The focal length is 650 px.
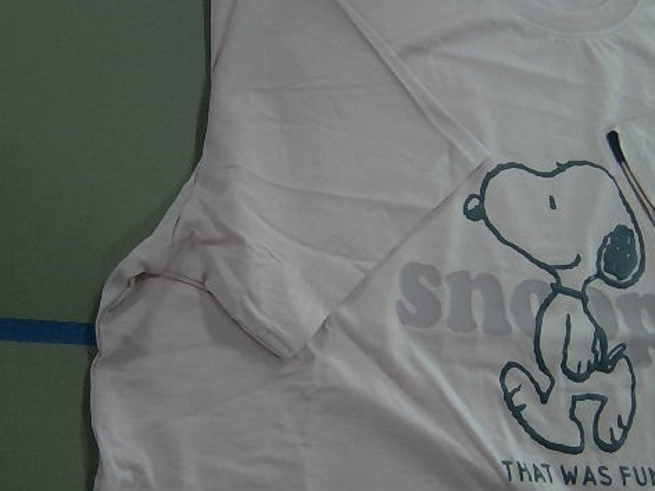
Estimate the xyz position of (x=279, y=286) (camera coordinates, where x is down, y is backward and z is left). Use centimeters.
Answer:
(2.0, -31.7, 2.4)

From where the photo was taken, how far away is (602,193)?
40.3cm

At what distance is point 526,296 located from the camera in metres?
0.363

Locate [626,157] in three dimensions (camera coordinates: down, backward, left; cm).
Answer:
(-5.5, -41.5, -18.7)

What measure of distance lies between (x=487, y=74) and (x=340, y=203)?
0.442ft

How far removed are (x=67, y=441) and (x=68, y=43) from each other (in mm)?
193

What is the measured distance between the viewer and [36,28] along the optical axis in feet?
1.041

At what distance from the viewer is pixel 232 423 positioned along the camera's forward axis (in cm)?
29.1

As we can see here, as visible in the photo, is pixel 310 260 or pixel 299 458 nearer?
pixel 299 458

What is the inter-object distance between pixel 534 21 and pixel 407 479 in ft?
0.975

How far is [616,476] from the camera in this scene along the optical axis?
34.8 cm

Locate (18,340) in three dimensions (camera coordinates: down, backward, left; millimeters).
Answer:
(41, -274, 134)

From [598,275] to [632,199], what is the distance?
6.1 centimetres

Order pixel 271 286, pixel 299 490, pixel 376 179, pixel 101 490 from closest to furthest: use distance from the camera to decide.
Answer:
pixel 101 490 → pixel 299 490 → pixel 271 286 → pixel 376 179

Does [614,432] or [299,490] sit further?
[614,432]

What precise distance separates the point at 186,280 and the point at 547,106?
0.250 meters

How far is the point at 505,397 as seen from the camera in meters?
0.341

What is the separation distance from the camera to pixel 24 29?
0.315 meters

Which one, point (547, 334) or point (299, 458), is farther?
point (547, 334)

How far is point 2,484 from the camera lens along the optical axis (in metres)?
0.256

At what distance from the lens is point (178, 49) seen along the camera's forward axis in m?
0.339

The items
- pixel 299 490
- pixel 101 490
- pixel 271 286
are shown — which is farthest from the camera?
pixel 271 286

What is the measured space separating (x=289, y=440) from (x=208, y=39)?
212mm
